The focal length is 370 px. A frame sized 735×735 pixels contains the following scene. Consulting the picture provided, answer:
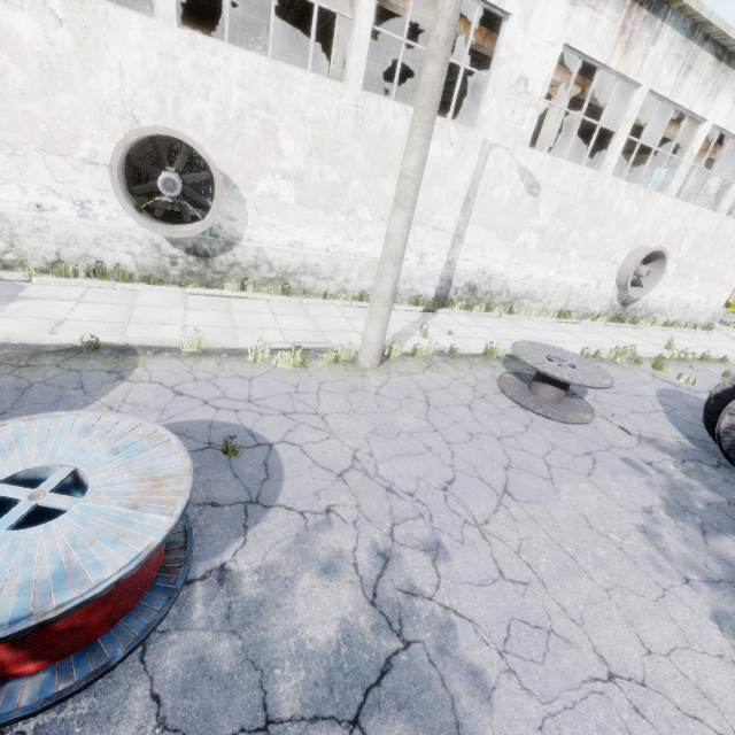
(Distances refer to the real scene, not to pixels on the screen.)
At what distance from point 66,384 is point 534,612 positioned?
21.4 ft

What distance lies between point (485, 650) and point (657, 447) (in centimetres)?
617

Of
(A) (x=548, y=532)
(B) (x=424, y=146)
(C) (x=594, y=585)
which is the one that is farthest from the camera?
(B) (x=424, y=146)

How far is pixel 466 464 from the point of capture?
547 cm

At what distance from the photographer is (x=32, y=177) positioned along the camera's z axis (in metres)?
7.75

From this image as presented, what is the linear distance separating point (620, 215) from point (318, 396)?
48.9ft

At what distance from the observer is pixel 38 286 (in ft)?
25.9

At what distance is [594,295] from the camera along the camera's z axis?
16.1 meters

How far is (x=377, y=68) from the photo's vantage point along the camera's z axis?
76.4 ft

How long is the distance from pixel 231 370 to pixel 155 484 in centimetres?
367

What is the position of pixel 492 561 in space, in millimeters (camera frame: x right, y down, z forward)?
(1371, 2129, 4043)

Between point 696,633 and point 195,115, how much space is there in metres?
11.9

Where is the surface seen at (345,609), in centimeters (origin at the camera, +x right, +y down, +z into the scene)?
(-20, 215, 327)

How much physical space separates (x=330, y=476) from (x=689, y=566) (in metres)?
4.61

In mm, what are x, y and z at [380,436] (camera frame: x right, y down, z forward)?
(203, 1067, 5645)

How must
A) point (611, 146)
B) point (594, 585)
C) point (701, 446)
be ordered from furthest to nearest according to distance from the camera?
point (611, 146) > point (701, 446) > point (594, 585)

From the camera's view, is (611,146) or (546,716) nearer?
(546,716)

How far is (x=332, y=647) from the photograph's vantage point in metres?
2.99

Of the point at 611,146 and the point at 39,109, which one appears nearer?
the point at 39,109

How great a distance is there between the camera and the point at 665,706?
3100 mm

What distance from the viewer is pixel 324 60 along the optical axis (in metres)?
23.4

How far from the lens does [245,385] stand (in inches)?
242

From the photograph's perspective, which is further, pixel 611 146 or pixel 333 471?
pixel 611 146
